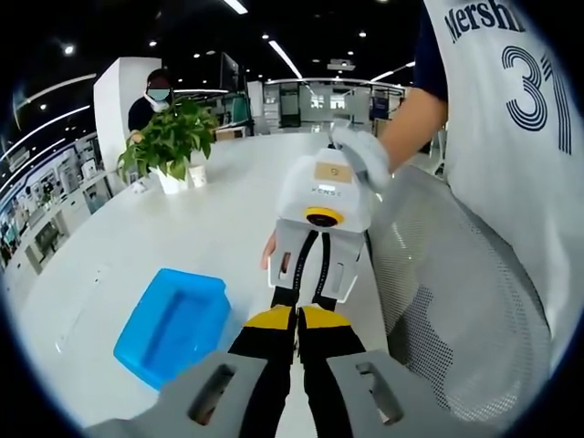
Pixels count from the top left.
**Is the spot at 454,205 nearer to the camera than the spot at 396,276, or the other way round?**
The spot at 454,205.

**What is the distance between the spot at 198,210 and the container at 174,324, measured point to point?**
34.7cm.

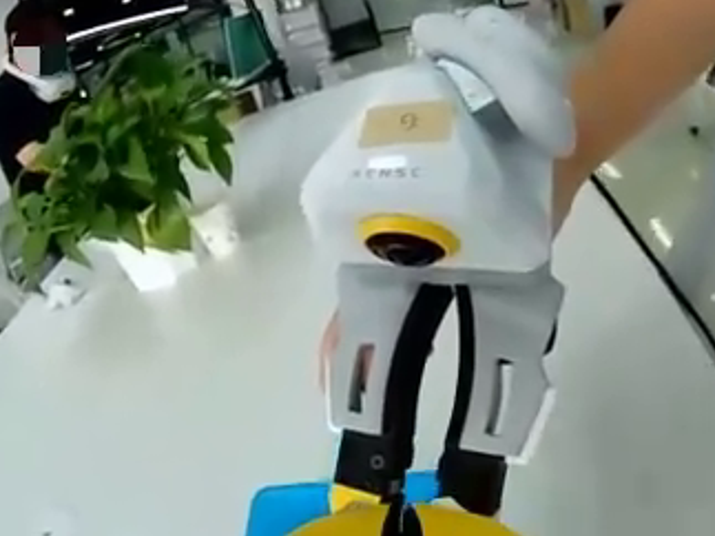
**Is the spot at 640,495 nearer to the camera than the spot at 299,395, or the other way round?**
The spot at 640,495.

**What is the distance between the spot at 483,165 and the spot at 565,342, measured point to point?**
28.3cm.

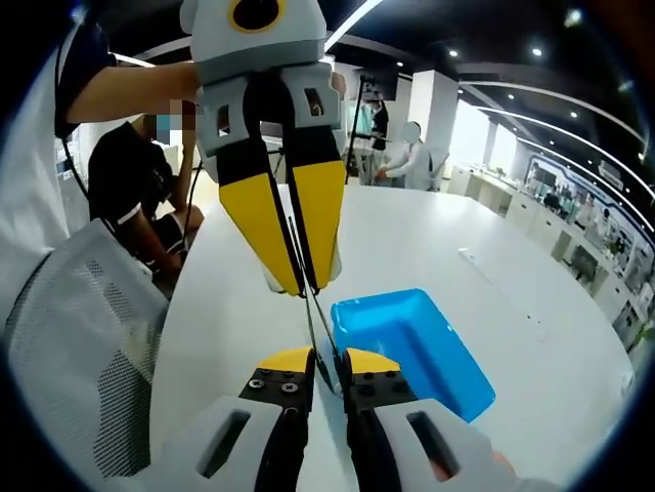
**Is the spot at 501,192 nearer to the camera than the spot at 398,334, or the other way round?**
The spot at 398,334.

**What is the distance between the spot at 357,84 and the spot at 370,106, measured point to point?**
24.4cm.

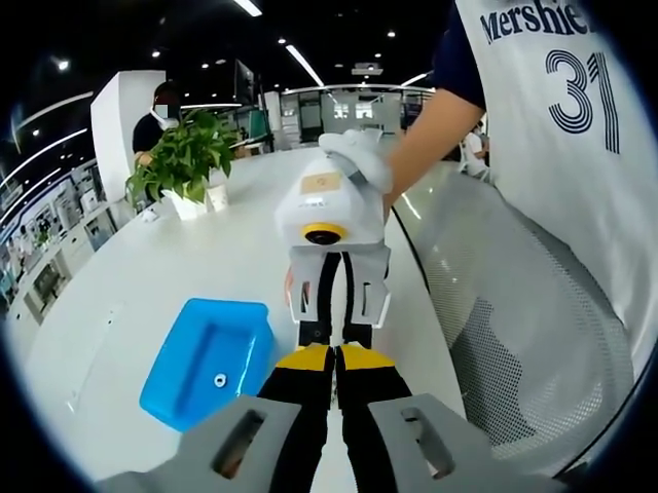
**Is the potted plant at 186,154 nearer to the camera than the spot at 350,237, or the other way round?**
The spot at 350,237.

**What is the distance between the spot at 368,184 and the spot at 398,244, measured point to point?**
28.2cm.

